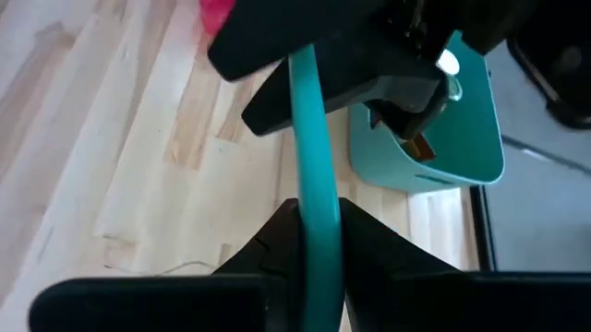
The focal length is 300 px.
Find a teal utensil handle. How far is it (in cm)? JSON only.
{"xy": [319, 194], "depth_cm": 8.3}
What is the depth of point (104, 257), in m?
0.301
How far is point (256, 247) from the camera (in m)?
0.069
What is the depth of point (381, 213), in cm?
44.2
